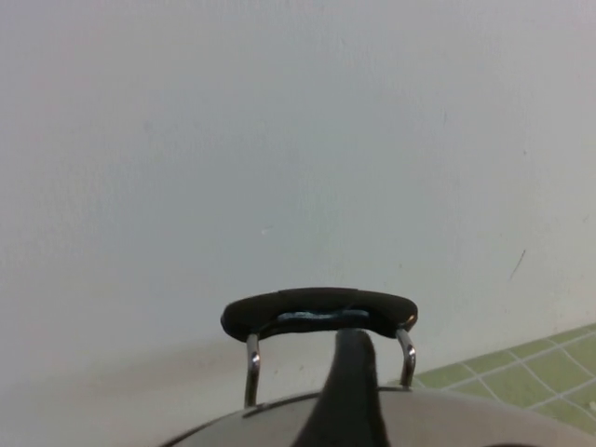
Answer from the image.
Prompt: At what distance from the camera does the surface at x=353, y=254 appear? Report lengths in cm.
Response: 37.7 cm.

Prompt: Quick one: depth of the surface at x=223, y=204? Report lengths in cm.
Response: 31.4 cm.

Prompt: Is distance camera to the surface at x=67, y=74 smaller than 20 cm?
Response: No.

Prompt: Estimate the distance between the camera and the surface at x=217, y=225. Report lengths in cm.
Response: 31.9 cm.

